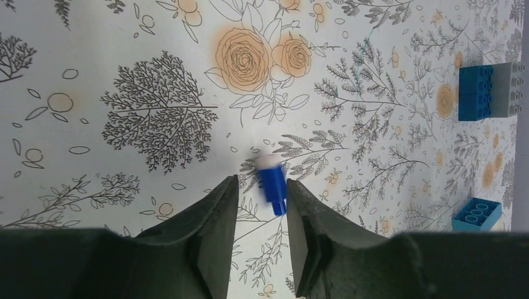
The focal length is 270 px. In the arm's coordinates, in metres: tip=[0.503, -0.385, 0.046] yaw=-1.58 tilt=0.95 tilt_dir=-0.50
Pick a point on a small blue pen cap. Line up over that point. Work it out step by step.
Small blue pen cap: pixel (271, 172)
Going straight down, the gripper lands at: (238, 178)
Error right in the picture: about 0.022 m
Error up in the picture: about 0.002 m
Picture right, in the arm's axes = (cos(yaw), sin(yaw)) = (cos(-1.58), sin(-1.58)) = (-0.009, -1.000)
Picture up, in the arm's axes = (-sin(yaw), cos(yaw)) = (1.000, -0.009)
Move = error right * picture right + error up * picture up = 0.022 * (-0.009, -1.000) + 0.002 * (1.000, -0.009) = (0.002, -0.022) m
Target = tip + move = (0.503, -0.385) + (0.002, -0.022) = (0.505, -0.407) m
Length of the move = sqrt(0.002^2 + (-0.022)^2) = 0.022 m
Lined up to begin with (within 0.02 m)? 0.022 >= 0.02, so no
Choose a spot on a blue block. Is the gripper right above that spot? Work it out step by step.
Blue block: pixel (478, 215)
Going straight down, the gripper lands at: (238, 178)
Error right in the picture: about 0.337 m
Error up in the picture: about -0.077 m
Picture right, in the arm's axes = (cos(yaw), sin(yaw)) = (cos(-1.58), sin(-1.58)) = (-0.009, -1.000)
Picture up, in the arm's axes = (-sin(yaw), cos(yaw)) = (1.000, -0.009)
Move = error right * picture right + error up * picture up = 0.337 * (-0.009, -1.000) + (-0.077) * (1.000, -0.009) = (-0.080, -0.336) m
Target = tip + move = (0.503, -0.385) + (-0.080, -0.336) = (0.423, -0.721) m
Length of the move = sqrt((-0.080)^2 + (-0.336)^2) = 0.345 m
Lined up (within 0.02 m)? 0.345 >= 0.02, so no
